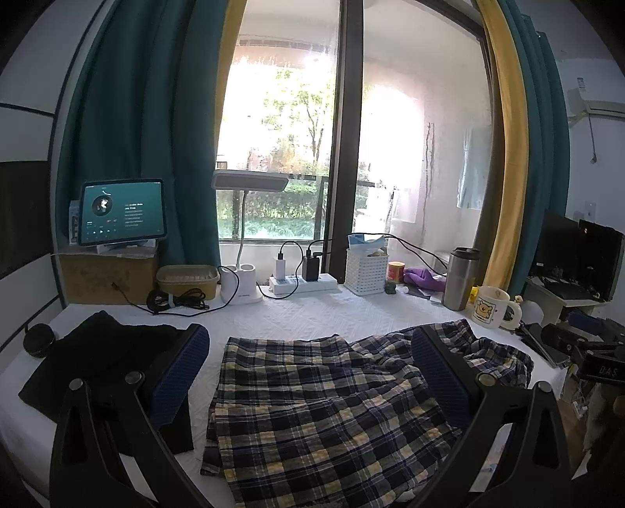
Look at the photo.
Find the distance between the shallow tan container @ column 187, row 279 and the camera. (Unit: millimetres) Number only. 524
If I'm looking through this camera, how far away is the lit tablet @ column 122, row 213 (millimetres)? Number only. 442
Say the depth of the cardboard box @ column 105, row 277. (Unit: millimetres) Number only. 403
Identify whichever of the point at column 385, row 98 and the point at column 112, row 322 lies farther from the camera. point at column 385, row 98
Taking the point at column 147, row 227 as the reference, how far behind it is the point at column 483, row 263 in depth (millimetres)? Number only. 300
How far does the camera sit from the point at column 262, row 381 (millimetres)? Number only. 319
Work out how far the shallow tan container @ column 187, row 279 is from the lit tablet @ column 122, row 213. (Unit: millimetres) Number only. 241
